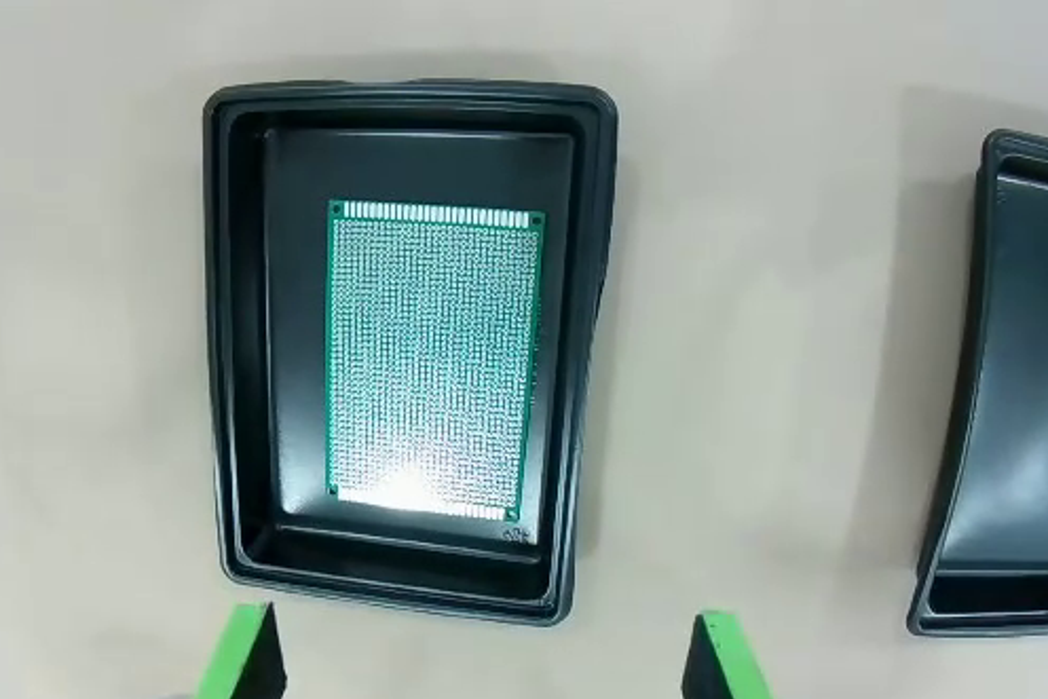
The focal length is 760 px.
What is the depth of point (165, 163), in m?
0.275
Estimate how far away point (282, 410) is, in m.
0.297
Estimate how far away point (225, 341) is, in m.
0.263
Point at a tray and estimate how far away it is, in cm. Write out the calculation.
Pixel: (446, 184)
Edge pixels: (210, 344), (588, 354)
Size in the image = sqrt((588 - 210)^2 + (354 - 344)^2) = 378 px
Physical size ≈ 13.3 cm
Depth = focal length * physical size / size in the image = 760 * 13.3 / 378 = 26.7 cm
